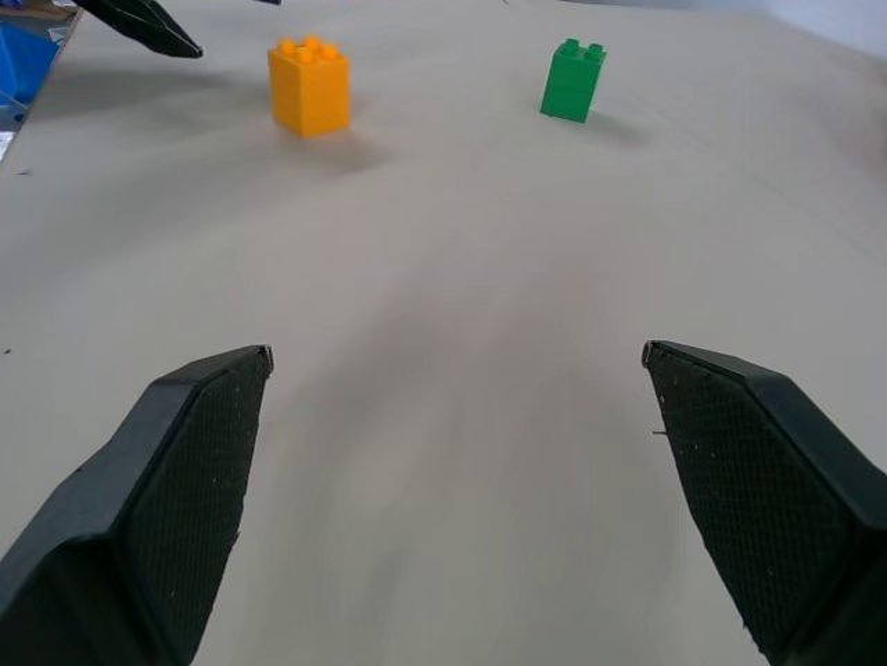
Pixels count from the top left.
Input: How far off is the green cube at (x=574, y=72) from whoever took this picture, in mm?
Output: 351
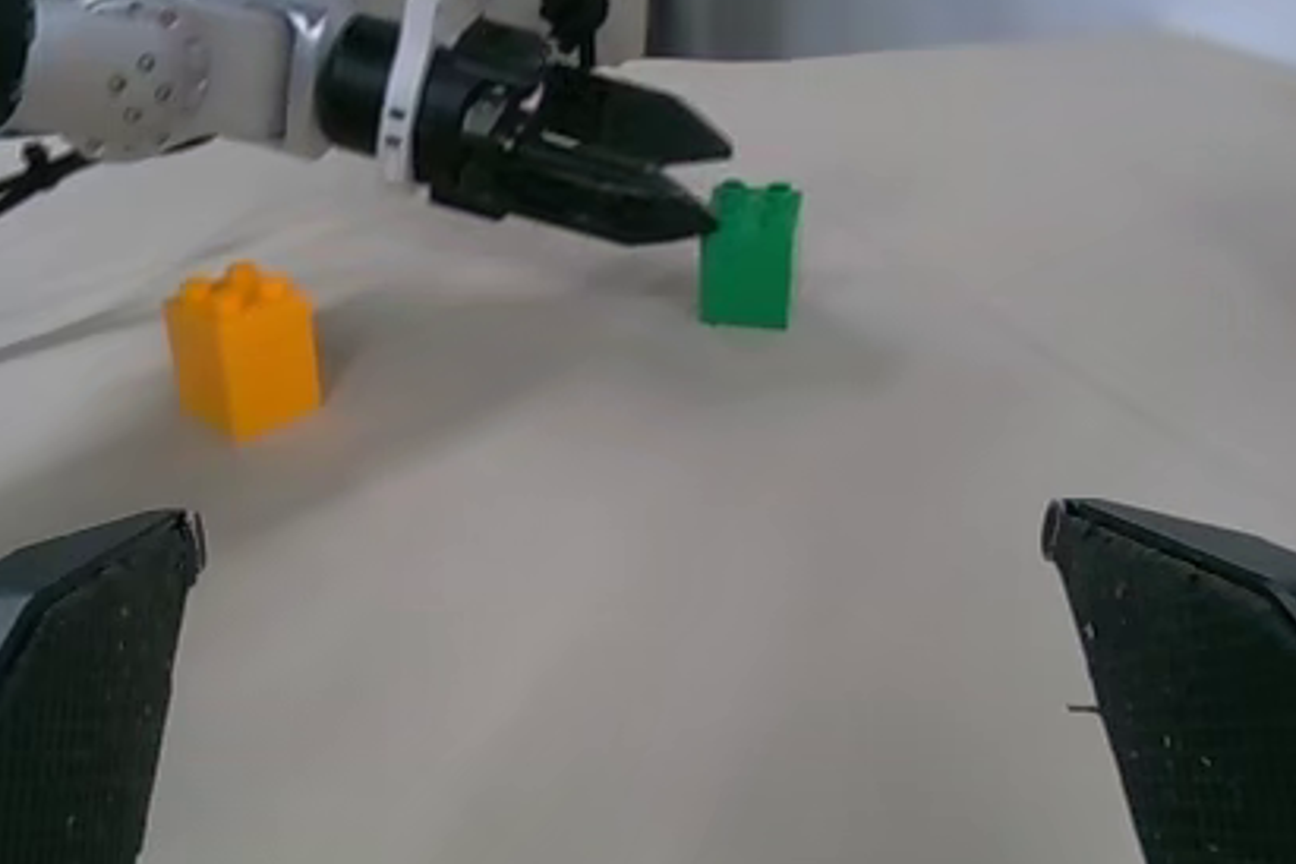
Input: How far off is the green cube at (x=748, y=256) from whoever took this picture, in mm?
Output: 417
